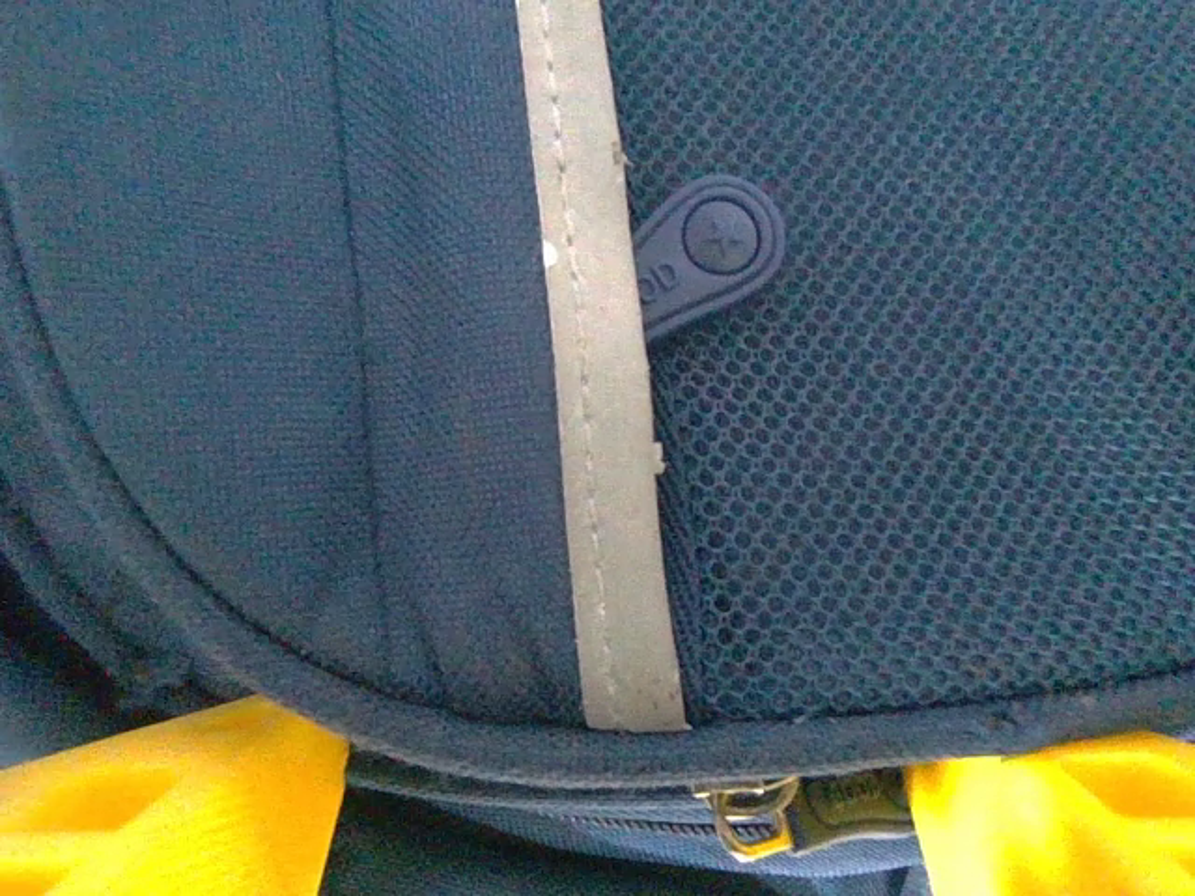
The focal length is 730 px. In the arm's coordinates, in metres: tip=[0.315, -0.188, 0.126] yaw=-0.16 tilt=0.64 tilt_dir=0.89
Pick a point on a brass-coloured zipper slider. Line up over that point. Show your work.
Brass-coloured zipper slider: at (747, 814)
Going straight down, the gripper lands at: (607, 719)
Offset right in the picture ≈ 0.011 m
Offset up in the picture ≈ -0.007 m
Picture right, in the arm's axes = (cos(yaw), sin(yaw)) = (cos(-0.16), sin(-0.16)) = (0.987, -0.159)
Picture up, in the arm's axes = (-sin(yaw), cos(yaw)) = (0.159, 0.987)
Move = offset right × picture right + offset up × picture up = 0.011 × (0.987, -0.159) + (-0.007) × (0.159, 0.987) = (0.010, -0.009) m
Goal = tip + move = (0.315, -0.188) + (0.010, -0.009) = (0.325, -0.197) m
Distance to move = √(0.010² + (-0.009)²) = 0.013 m
Lined up before the move (within 0.02 m)? 0.013 < 0.02, so yes
